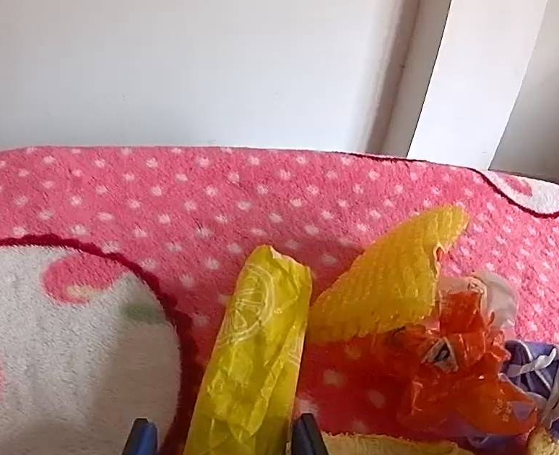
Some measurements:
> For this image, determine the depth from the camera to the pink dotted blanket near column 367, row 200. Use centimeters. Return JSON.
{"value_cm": 24.8}
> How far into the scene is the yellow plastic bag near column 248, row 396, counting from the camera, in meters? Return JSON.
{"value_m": 0.113}
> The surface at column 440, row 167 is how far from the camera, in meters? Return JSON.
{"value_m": 0.283}
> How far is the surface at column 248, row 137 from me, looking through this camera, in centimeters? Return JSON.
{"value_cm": 94.6}
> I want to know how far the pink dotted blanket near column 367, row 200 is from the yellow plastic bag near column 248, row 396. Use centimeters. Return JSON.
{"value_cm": 15.8}
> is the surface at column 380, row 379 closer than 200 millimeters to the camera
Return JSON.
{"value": true}
